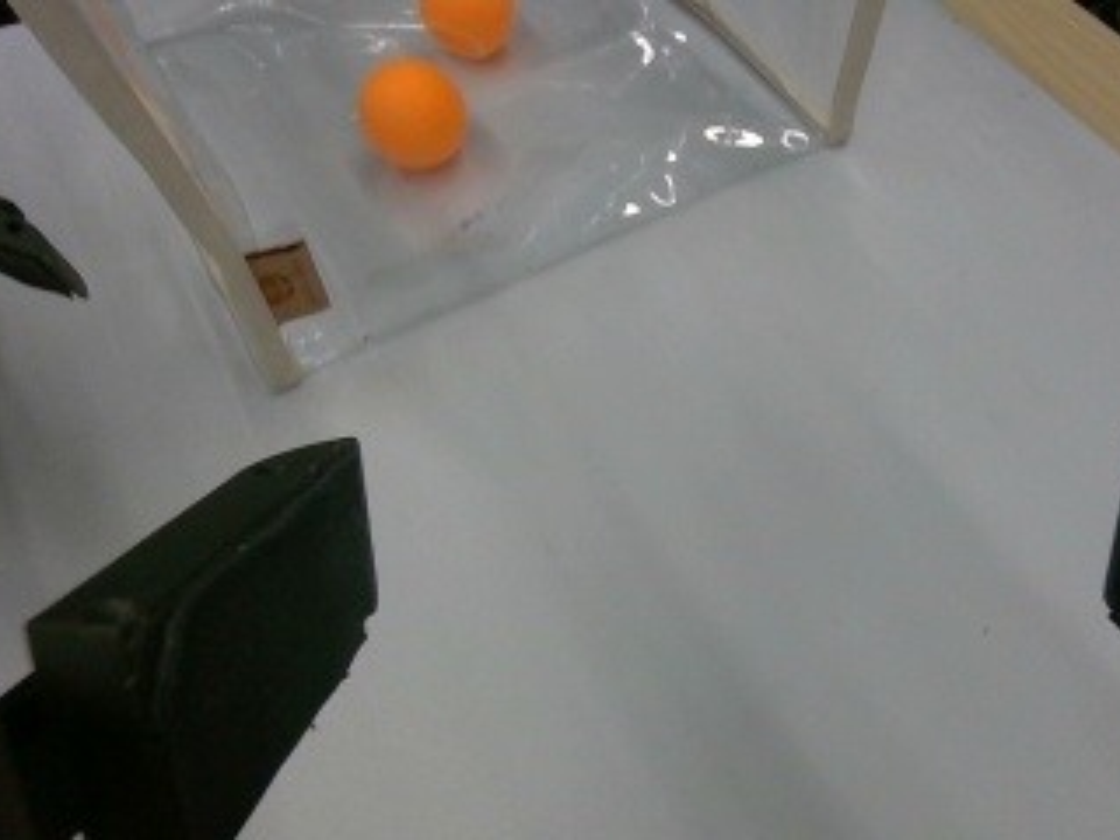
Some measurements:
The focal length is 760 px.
### Can I get the width of the small orange ping-pong ball at <414, 113> in cm?
To grasp the small orange ping-pong ball at <414, 113>, the gripper must open about 3.9 centimeters.

